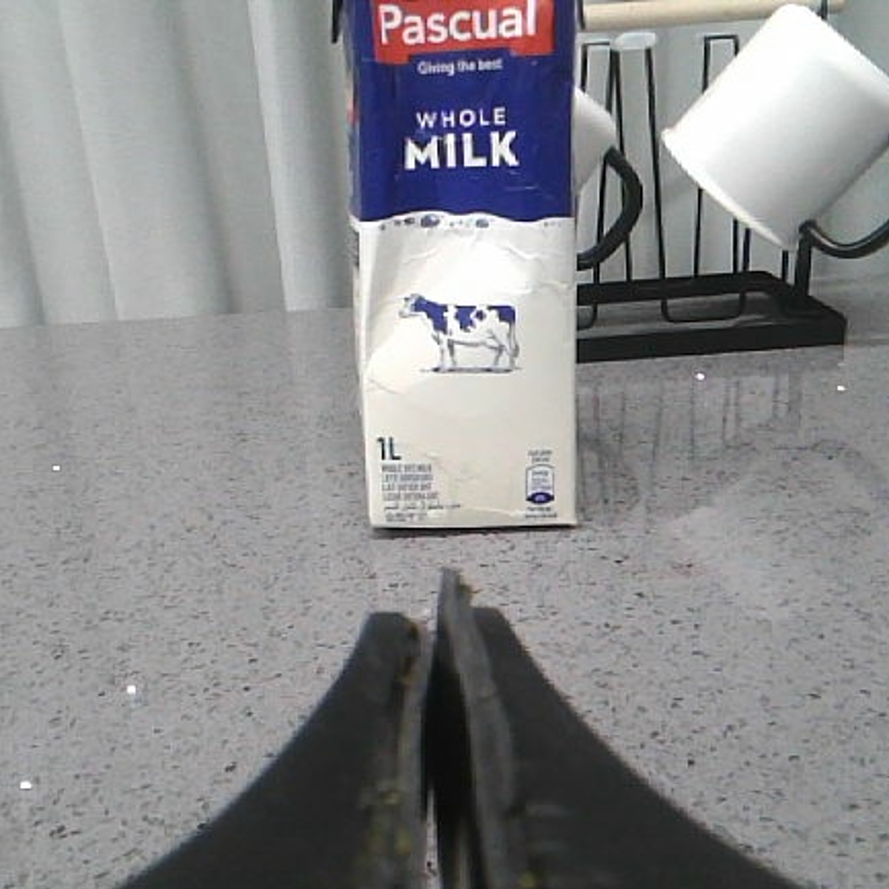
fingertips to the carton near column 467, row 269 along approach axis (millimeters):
230
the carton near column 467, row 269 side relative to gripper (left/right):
right
